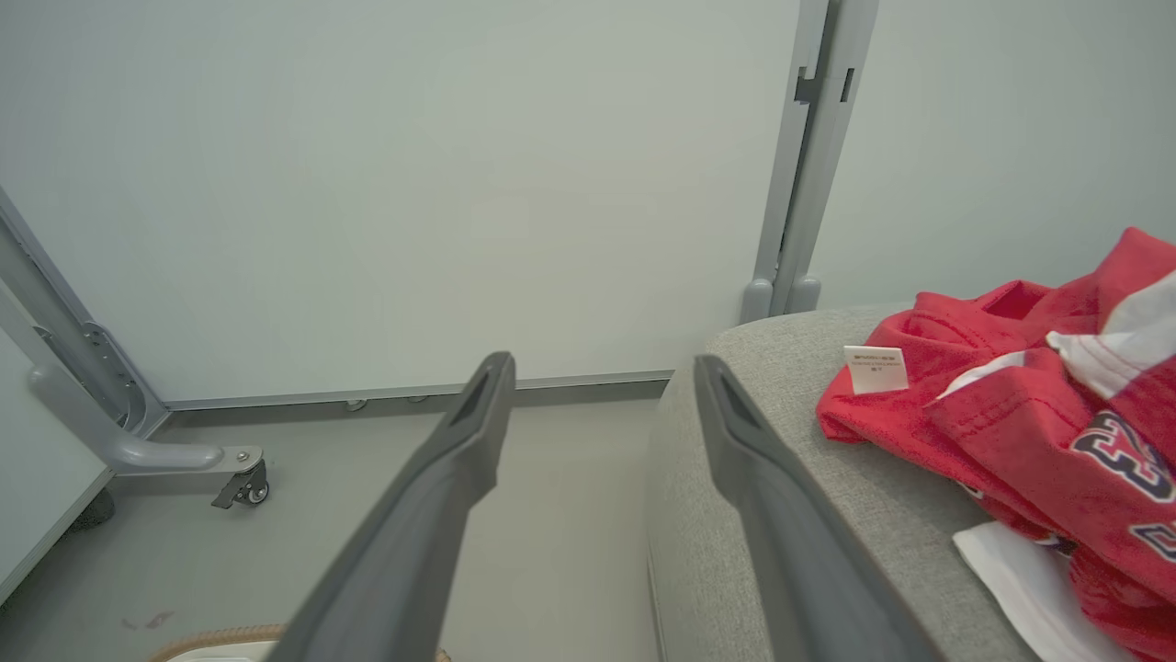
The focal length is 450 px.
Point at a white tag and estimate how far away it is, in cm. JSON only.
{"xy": [874, 369], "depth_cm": 23.4}
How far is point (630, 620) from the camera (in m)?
0.495
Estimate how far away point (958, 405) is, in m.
0.184
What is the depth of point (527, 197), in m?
0.554
